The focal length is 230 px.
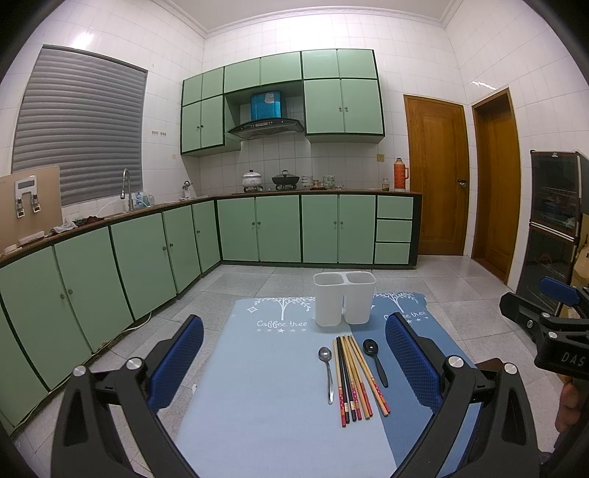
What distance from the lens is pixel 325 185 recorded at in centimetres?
218.6

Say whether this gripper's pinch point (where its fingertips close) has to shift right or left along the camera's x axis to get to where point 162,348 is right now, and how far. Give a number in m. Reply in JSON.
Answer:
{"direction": "left", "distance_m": 0.057}

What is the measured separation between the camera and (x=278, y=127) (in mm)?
2153

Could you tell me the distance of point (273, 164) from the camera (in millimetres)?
2621

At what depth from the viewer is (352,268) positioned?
7.359ft

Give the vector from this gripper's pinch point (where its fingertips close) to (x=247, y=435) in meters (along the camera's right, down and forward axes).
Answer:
(-0.073, 0.256, 0.128)

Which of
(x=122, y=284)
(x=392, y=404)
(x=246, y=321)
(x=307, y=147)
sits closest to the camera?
(x=392, y=404)

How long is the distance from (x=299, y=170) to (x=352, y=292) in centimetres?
231.8

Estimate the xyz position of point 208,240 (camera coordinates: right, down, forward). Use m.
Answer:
(-0.895, -0.099, 2.243)

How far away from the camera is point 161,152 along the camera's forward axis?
2.032 meters

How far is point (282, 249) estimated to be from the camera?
234.6 cm

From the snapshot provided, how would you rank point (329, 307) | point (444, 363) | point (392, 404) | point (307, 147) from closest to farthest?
point (444, 363) → point (392, 404) → point (329, 307) → point (307, 147)

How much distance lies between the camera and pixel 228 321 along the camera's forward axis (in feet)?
1.903

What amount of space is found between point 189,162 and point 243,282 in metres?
1.773

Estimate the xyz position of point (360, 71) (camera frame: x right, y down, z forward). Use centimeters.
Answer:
(67.7, -184.2, 170.4)

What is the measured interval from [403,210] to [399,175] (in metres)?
0.378

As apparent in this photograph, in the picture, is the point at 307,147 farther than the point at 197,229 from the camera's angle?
Yes

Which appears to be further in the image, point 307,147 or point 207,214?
point 307,147

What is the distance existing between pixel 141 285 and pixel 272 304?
1212 mm

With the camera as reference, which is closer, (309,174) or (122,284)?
(122,284)

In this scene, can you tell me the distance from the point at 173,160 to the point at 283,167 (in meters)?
1.348

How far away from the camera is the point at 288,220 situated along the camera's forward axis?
224.3 centimetres

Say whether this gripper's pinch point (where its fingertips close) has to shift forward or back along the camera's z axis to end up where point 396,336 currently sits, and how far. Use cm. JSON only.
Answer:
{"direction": "back", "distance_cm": 3.2}

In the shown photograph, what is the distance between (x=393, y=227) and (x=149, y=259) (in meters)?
2.133

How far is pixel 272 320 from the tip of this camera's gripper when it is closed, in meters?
0.485

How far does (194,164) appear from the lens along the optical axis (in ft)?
8.724

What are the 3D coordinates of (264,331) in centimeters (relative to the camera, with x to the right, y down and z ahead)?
(-7.4, 20.4, 53.8)
